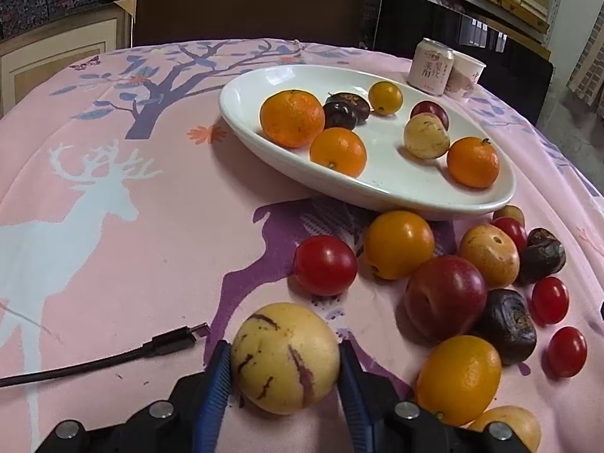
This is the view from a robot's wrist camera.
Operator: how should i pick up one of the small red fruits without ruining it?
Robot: grip it lightly around the sides so it doesn't get squashed.
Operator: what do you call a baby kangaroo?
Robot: a joey
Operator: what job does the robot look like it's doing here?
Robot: picking up and sorting fruit
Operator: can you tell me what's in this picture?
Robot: a gripper is closing around a pale yellow fruit with purple streaks on a pink deer-print tablecloth, with more round fruit beside it and in a white dish behind.
Operator: I'm wondering whether the striped yellow melon near (285, 358) is less wide than 7 cm.
Robot: Yes.
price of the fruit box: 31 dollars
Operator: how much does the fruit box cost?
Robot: the fruit box costs 31 dollars.
